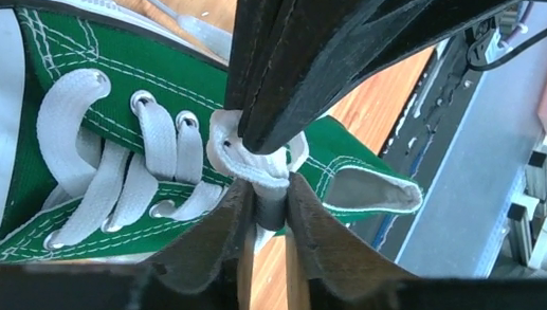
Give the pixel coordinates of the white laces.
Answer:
[134, 160]

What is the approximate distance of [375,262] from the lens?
81 mm

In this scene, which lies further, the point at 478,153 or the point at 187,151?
the point at 478,153

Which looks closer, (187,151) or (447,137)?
(187,151)

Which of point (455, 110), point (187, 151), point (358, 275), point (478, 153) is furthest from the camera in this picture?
point (478, 153)

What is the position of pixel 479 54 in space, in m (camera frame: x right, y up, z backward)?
(0.214, 0.105, -0.467)

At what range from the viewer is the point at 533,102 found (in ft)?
2.433

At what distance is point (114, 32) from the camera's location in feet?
0.487

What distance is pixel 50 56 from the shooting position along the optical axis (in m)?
0.127

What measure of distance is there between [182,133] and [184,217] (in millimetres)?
30

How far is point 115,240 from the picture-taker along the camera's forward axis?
0.156 metres

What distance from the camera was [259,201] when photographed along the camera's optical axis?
12.1cm

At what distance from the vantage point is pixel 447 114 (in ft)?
1.506

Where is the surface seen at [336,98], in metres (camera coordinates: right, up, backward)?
(0.013, 0.012, -0.095)

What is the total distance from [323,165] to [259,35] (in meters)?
0.128

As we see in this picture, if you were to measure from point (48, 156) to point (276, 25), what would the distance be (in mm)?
85

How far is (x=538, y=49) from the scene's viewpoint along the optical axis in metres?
0.667

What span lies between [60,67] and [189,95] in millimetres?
46
